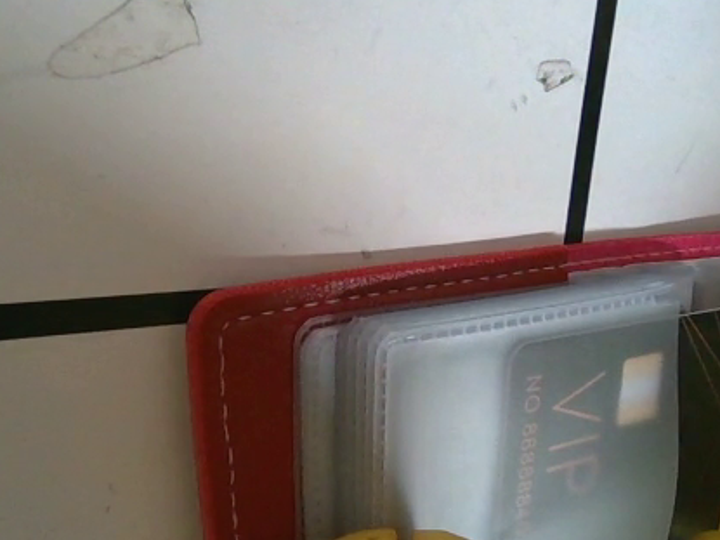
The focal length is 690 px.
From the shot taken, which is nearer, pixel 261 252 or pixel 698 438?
pixel 261 252

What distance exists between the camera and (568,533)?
0.342ft

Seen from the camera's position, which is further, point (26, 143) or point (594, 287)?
point (594, 287)

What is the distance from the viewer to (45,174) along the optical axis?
0.234 feet

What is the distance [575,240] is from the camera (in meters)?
0.11

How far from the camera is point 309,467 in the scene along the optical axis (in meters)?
0.09

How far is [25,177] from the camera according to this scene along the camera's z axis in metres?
0.07

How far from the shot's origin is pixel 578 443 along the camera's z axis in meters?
0.10

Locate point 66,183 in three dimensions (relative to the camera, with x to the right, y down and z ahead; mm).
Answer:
(-30, -9, 72)

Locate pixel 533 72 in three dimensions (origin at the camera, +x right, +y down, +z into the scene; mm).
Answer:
(24, -27, 96)

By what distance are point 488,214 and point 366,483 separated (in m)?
0.04

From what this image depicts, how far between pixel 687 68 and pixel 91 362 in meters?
0.10

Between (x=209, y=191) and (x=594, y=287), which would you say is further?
(x=594, y=287)

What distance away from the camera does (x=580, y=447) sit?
101mm

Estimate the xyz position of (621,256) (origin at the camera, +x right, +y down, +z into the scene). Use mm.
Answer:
(42, -2, 108)

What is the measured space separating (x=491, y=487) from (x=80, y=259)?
62 mm

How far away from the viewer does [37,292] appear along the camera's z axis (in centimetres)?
7.3

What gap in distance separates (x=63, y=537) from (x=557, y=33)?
0.09 meters

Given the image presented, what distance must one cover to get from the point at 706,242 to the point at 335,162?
2.75 inches

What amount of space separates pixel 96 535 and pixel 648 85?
101 millimetres

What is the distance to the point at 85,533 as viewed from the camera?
0.269 feet
